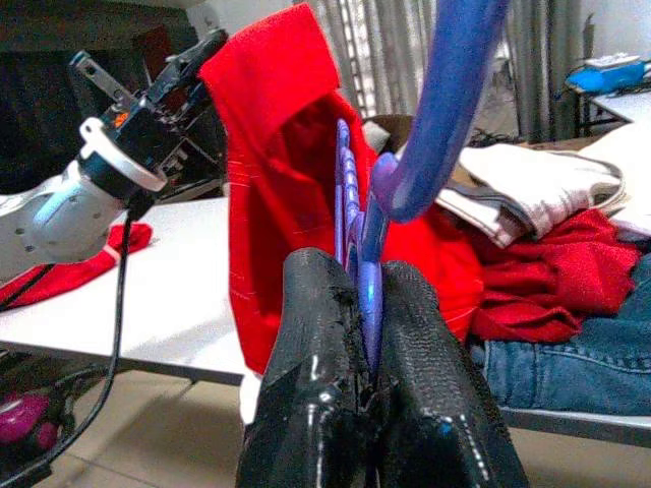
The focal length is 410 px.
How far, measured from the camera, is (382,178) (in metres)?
0.06

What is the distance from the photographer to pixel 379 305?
0.243 feet

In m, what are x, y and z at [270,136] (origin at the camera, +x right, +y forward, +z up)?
(-0.029, 0.213, 0.055)

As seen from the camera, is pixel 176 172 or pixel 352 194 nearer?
pixel 352 194

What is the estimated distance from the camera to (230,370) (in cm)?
37.4

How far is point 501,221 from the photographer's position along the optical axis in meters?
0.33

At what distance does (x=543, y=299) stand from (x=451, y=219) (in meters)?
0.10

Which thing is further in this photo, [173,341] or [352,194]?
[173,341]

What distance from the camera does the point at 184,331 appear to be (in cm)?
46.4

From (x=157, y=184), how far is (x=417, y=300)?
0.27 meters

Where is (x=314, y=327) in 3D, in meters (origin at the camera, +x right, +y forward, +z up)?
(-0.002, 0.063, -0.013)

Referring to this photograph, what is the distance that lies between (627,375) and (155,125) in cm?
34.9

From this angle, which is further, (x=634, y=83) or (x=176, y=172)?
(x=634, y=83)

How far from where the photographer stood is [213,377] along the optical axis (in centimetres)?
38.5

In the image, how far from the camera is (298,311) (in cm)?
6.8

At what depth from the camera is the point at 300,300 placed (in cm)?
7.0

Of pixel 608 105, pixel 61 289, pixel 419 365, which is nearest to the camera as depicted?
pixel 419 365

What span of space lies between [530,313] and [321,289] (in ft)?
0.85

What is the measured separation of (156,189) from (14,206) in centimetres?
9.2

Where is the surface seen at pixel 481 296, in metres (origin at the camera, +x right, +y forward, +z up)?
(0.112, 0.298, -0.038)

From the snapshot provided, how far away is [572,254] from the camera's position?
0.29 metres

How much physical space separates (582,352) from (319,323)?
0.900ft

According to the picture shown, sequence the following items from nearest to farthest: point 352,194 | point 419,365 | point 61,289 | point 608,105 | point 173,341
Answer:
point 419,365 < point 352,194 < point 173,341 < point 61,289 < point 608,105
